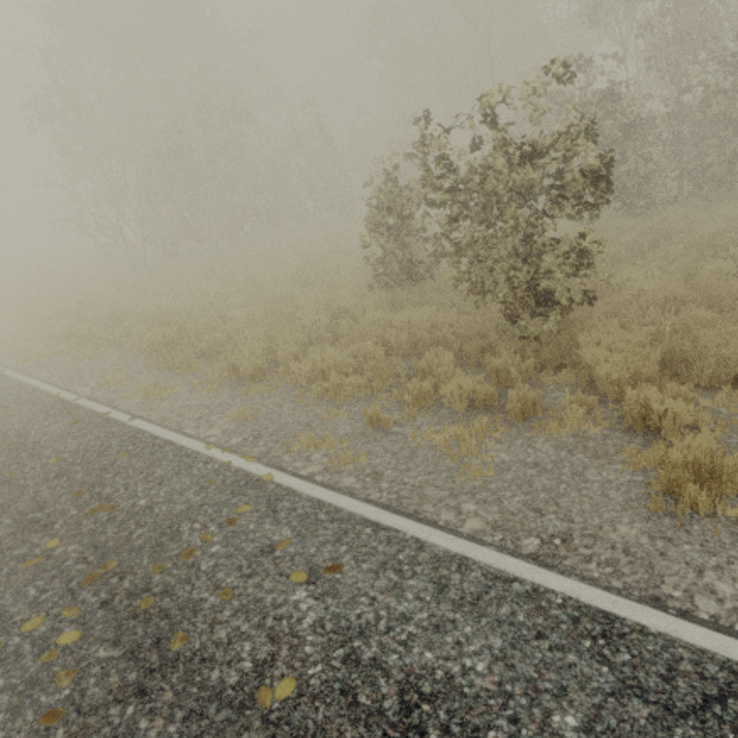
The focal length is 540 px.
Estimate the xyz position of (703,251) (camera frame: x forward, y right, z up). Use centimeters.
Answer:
(1035, 659, 235)

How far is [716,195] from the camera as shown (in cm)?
1546

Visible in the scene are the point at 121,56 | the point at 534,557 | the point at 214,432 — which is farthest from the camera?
the point at 121,56

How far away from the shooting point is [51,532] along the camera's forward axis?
5402 millimetres

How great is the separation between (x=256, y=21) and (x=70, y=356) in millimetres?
30690

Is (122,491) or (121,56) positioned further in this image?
(121,56)

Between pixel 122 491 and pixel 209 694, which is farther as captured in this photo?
pixel 122 491

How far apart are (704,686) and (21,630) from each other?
14.7 feet

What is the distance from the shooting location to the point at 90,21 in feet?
76.9

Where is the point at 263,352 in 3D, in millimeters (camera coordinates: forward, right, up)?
(9478, -1833, 323)

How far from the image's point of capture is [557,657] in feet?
10.9

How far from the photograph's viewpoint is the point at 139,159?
20.4 m

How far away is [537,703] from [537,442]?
3.04 metres

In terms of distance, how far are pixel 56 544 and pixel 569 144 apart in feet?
22.7

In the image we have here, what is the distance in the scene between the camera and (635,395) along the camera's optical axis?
569cm

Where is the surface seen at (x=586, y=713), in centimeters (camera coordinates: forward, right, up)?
(298, 114, -178)

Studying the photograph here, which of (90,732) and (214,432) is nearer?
(90,732)

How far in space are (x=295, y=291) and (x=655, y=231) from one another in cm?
885

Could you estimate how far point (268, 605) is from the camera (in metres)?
4.07

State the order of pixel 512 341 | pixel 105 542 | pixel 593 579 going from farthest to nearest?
pixel 512 341, pixel 105 542, pixel 593 579

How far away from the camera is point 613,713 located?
2959mm

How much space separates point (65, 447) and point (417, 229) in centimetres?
722

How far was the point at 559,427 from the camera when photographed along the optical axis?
5.81m
